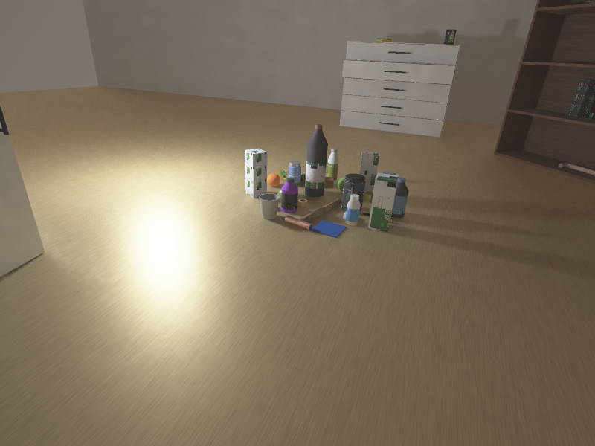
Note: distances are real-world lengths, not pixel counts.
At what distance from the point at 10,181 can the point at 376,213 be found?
1.109 metres

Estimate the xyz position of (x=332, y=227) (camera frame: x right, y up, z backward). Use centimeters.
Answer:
(13.1, -1.5, -131.2)

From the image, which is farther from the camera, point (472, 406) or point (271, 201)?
point (271, 201)

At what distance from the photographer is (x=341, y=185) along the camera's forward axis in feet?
5.379

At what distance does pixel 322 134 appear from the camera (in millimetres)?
1496

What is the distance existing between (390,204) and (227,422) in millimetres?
889

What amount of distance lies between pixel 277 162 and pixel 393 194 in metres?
0.973

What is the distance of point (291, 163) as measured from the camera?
165.6 centimetres

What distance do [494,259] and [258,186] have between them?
3.086 ft

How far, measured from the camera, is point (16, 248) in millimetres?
984

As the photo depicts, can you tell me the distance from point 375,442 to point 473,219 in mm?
1100

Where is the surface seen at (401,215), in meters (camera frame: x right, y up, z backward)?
(0.417, 0.028, -1.423)

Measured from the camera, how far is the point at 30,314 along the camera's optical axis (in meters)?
0.830

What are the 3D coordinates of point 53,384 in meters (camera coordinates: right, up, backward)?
(-0.455, -0.302, -0.662)

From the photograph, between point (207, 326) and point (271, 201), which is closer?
point (207, 326)

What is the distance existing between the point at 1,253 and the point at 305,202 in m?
0.992

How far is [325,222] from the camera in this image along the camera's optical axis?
4.408 feet

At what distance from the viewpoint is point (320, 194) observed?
159.2cm

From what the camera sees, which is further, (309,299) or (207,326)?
(309,299)

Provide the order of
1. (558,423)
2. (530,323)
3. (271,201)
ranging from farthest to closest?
(271,201)
(530,323)
(558,423)

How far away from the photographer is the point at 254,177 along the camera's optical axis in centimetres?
150.8

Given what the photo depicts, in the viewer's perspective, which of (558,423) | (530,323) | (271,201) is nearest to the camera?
(558,423)

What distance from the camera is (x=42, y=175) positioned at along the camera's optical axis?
1.695m
